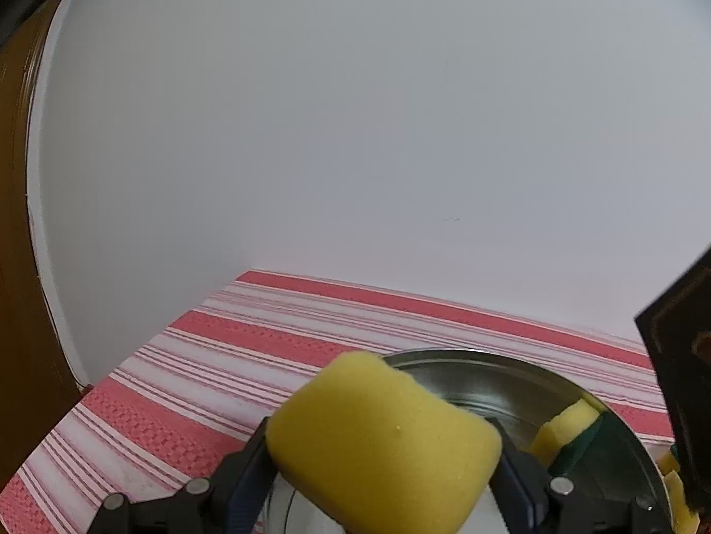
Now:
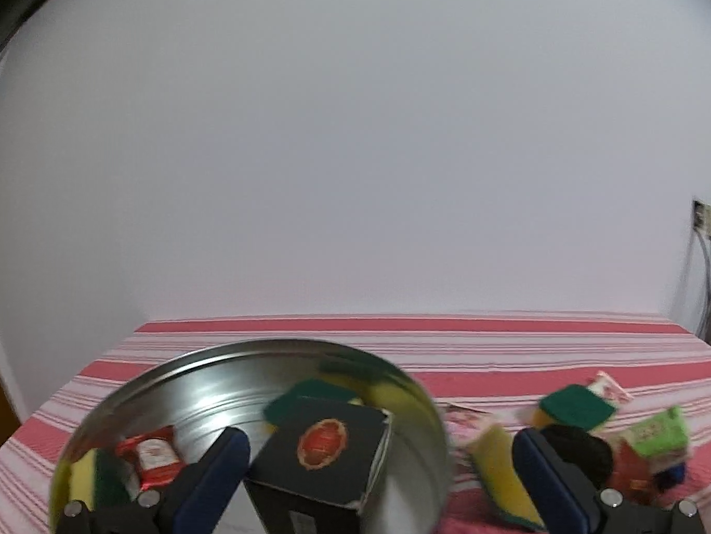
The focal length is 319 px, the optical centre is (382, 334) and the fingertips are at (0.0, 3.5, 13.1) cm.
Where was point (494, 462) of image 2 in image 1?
[673, 499]
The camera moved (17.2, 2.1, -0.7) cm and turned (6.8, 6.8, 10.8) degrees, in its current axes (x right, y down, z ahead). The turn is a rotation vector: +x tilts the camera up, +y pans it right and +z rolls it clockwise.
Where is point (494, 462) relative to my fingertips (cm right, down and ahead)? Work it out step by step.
Same point in image 1: (673, 499)
Lens distortion: too large to triangulate
Estimated depth ≈ 16.0 cm
Right of the camera ≈ 6.3 cm
Down from the camera ≈ 7.1 cm
From the fingertips = (right, down, depth) - fingertips = (6.3, 7.1, 16.0) - (0.0, 3.5, 13.1) = (6.3, 3.6, 2.9) cm
Would the fingertips close on that exact spot? no
